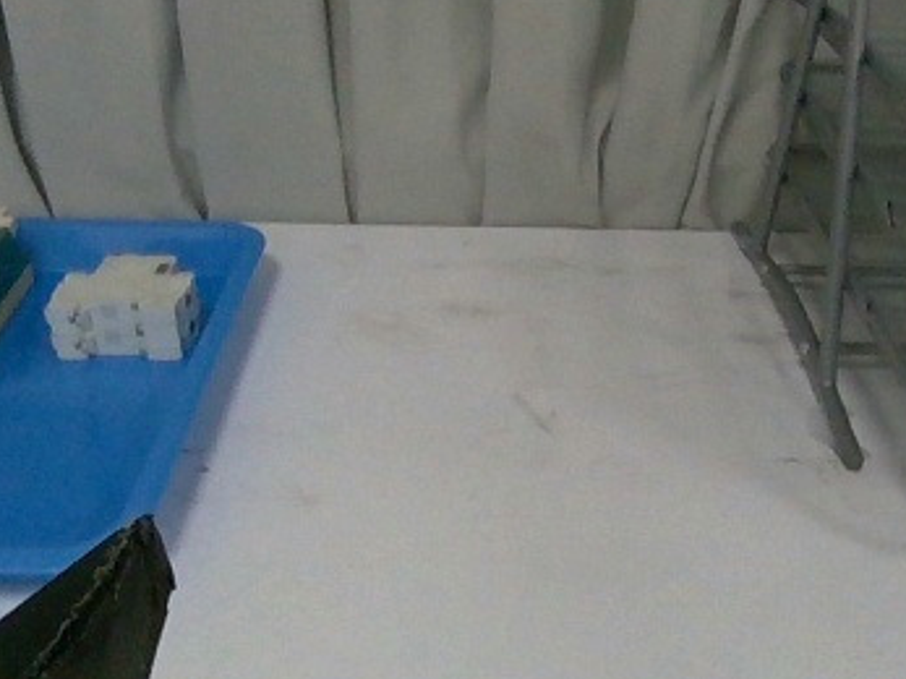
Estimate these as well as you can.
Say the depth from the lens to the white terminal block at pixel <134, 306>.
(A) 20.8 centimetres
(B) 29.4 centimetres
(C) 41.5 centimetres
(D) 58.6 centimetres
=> (D)
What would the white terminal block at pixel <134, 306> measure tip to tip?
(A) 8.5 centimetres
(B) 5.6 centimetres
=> (A)
